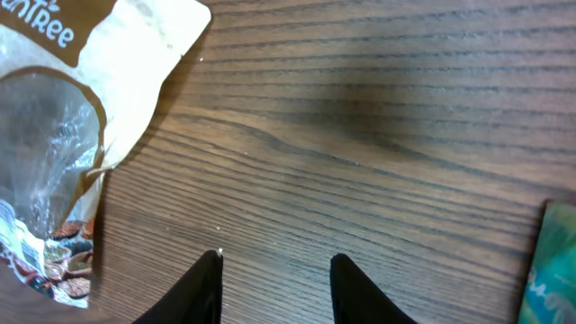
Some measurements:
Question: Is point x=43, y=153 more than 4 inches from where the picture was taken?
Answer: yes

Question: Point x=470, y=171 or point x=88, y=225, which one's closer?
Answer: point x=470, y=171

Question: Camera-to-point x=237, y=166 range, in inches? No need to be exact.
Answer: approx. 6 inches

Question: please estimate depth for point x=427, y=271
(in inches) No need to be exact.
Answer: approx. 5 inches

